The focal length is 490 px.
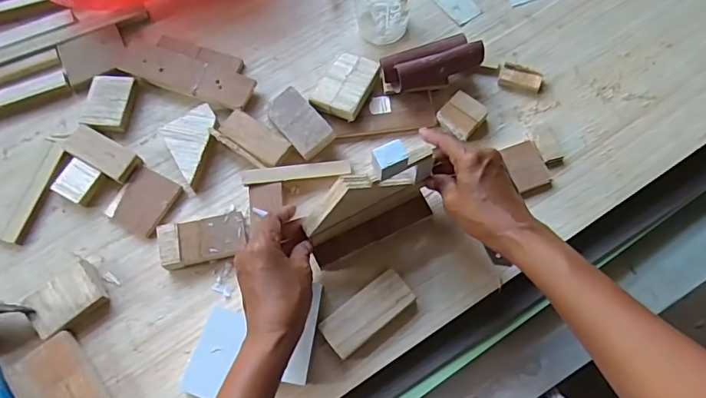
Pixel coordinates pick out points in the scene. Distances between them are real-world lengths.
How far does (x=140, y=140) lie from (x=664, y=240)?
23.25 inches

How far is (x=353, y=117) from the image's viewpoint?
1.733 ft

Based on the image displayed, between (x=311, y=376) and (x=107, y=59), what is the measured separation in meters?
0.423

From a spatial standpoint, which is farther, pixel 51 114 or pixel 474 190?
pixel 51 114

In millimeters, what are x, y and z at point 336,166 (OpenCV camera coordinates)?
(-18, -35, 520)

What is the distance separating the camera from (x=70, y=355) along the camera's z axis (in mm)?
456

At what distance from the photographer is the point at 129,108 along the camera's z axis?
1.828ft

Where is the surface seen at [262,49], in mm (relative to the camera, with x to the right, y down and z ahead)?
(-110, -180, 591)

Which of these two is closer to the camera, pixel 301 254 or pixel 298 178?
pixel 301 254

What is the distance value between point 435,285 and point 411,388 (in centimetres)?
10.2

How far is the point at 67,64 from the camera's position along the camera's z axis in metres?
0.569

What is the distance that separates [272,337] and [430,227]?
0.206 m

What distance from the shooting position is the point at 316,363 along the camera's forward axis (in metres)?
0.455

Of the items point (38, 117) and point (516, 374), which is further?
point (38, 117)

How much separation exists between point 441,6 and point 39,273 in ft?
1.755

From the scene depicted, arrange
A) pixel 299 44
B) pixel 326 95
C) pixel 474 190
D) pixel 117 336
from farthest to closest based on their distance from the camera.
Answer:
pixel 299 44
pixel 326 95
pixel 117 336
pixel 474 190

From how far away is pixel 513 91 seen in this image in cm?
54.8

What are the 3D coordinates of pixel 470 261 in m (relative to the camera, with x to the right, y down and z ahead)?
(0.116, 0.062, 0.486)

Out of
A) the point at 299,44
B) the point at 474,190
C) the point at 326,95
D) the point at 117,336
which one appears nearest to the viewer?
the point at 474,190

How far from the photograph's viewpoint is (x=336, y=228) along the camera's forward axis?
47.1cm

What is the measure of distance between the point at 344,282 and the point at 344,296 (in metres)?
0.014

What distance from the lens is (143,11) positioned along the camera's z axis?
601mm

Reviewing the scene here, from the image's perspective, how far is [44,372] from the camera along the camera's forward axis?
0.445m
